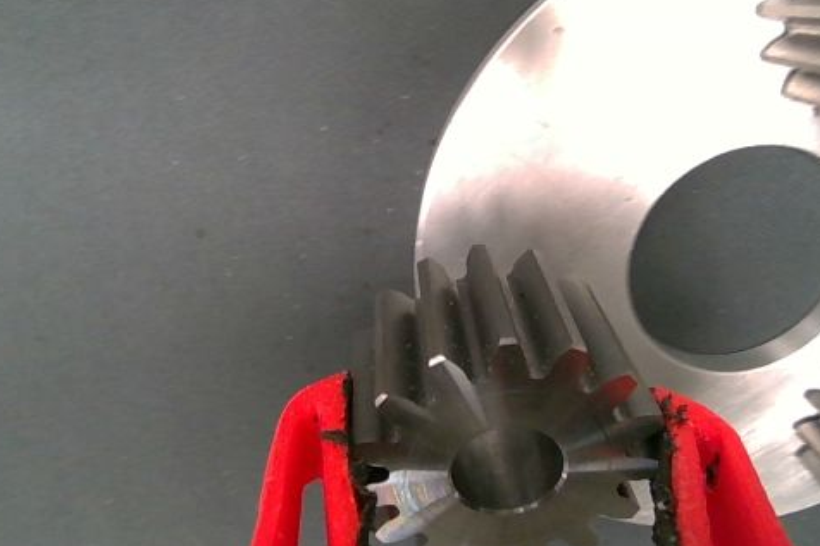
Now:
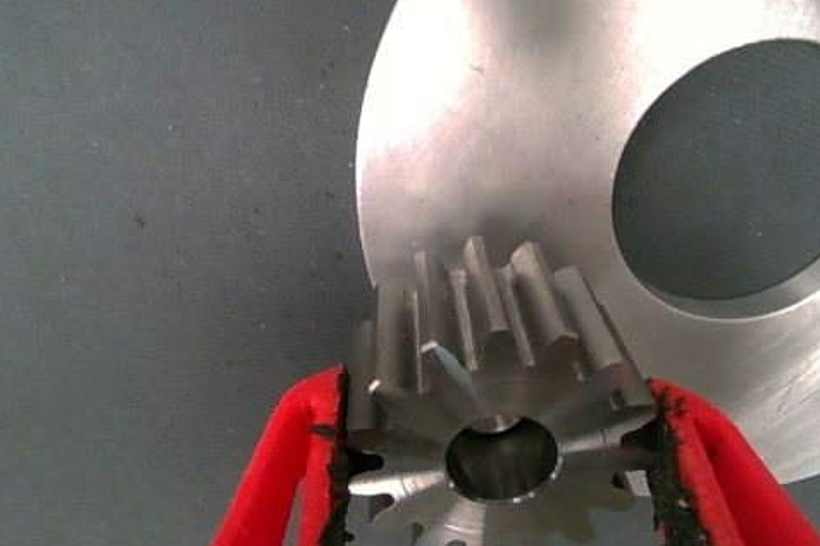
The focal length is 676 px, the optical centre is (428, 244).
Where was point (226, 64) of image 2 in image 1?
[300, 112]
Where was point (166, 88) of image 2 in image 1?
[245, 125]
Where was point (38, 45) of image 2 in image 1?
[144, 75]
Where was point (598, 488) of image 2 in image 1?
on the gripper
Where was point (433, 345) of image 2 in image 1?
moved
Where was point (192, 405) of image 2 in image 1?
[212, 400]
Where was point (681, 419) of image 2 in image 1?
on the gripper
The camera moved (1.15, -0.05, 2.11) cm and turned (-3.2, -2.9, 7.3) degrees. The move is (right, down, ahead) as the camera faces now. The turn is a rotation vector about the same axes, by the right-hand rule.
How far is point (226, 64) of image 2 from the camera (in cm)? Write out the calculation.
Match in image 1: (300, 112)
Lens distortion: small
Without the rotation = (300, 112) rotated by (3.2, 2.9, -7.3) degrees = (316, 89)
Disparity in x = 316 − 226 = 90 px
Pixels from centre = 316 − 428 = -112 px
Depth = (focal length × move right − pixels from centre × move ahead) ÷ disparity = (676 × 1.15 − (-112) × 2.11) ÷ 90 = (777.4 − (-236.32)) ÷ 90 = 1013.72 ÷ 90 = 11.3 cm
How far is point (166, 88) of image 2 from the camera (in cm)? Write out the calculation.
Match in image 1: (245, 125)
Lens distortion: small
Without the rotation = (245, 125) rotated by (3.2, 2.9, -7.3) degrees = (264, 110)
Disparity in x = 264 − 166 = 98 px
Pixels from centre = 264 − 428 = -164 px
Depth = (focal length × move right − pixels from centre × move ahead) ÷ disparity = (676 × 1.15 − (-164) × 2.11) ÷ 98 = (777.4 − (-346.04)) ÷ 98 = 1123.44 ÷ 98 = 11.5 cm
